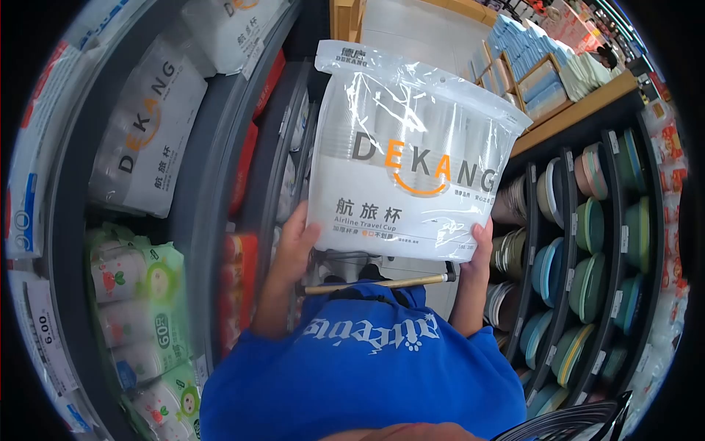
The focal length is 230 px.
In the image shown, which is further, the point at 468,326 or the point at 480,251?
the point at 468,326

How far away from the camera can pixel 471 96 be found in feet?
0.85

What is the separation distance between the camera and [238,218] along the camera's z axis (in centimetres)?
62.1

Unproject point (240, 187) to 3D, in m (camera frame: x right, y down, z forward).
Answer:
(-0.321, -0.121, 0.601)

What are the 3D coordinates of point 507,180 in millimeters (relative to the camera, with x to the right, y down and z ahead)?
(1099, -339, 1282)

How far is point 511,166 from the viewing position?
116.0 cm

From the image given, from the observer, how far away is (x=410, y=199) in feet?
0.93

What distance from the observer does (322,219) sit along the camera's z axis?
0.975 feet

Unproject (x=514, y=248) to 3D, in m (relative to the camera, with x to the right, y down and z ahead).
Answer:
(1.061, 0.125, 1.182)

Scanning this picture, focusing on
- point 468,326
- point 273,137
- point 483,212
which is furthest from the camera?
point 273,137

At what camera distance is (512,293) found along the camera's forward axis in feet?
3.73

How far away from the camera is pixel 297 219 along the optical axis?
0.34 meters

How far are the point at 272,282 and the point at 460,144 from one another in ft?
1.15

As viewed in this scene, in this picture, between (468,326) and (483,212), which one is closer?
(483,212)

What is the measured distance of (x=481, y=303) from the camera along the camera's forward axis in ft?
1.30

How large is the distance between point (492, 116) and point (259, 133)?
0.65 meters

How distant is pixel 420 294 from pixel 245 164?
27.02 inches

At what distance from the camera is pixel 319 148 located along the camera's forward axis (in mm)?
281

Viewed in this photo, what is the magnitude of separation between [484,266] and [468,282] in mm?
50

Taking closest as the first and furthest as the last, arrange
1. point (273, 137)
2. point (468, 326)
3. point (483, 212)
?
1. point (483, 212)
2. point (468, 326)
3. point (273, 137)

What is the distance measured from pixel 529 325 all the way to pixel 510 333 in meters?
0.19

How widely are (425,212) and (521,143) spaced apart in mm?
1209

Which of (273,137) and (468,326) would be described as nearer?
(468,326)
